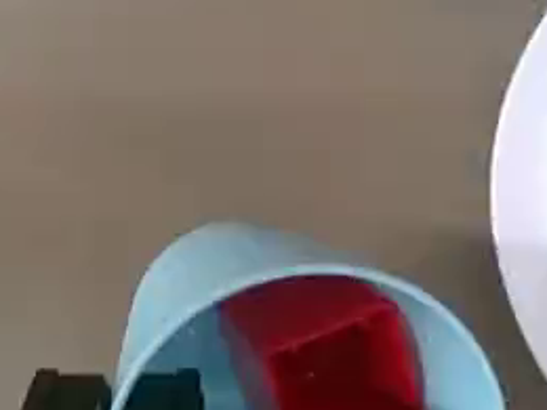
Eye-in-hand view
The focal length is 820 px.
viewer distance to the blue ikea cup seen at (449, 371) (centimetres):
16.3
pixel (234, 165) range from camera (centimetres):
34.6
depth at pixel (404, 272) (centimetres):
29.9
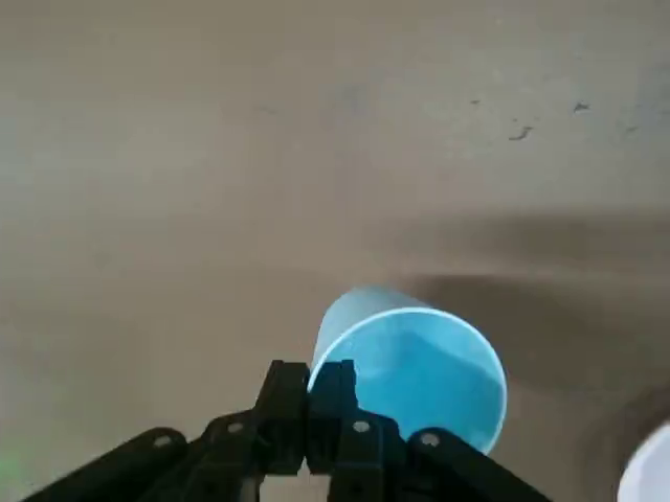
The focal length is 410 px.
viewer distance to pixel (326, 181) (centimetres):
31.8
pixel (277, 224) range from camera (centimetres):
34.4
depth at pixel (308, 37) (centimetres):
29.9
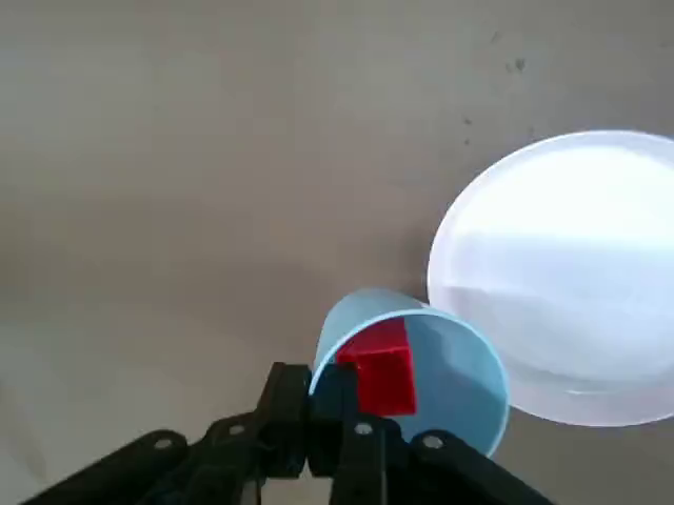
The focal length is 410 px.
viewer distance to the pink plate seen at (569, 274) (centimetres):
24.9
pixel (432, 202) range from camera (centimetres):
27.9
depth at pixel (88, 439) (centimetres):
50.0
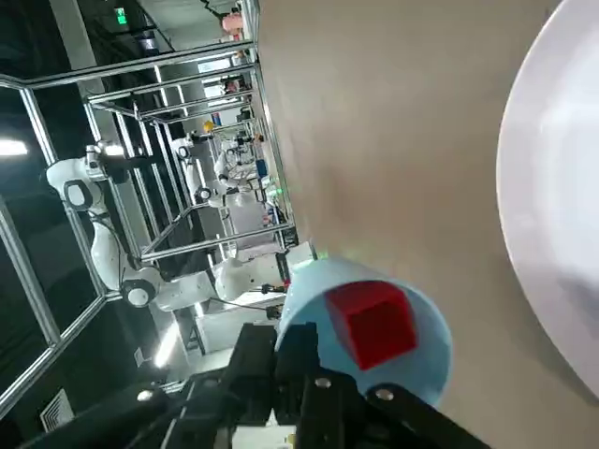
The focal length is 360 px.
viewer distance to pixel (0, 287) (centimetres):
316.0
pixel (211, 358) range from camera (centimetres):
584.9
depth at pixel (276, 21) (centimetres):
95.9
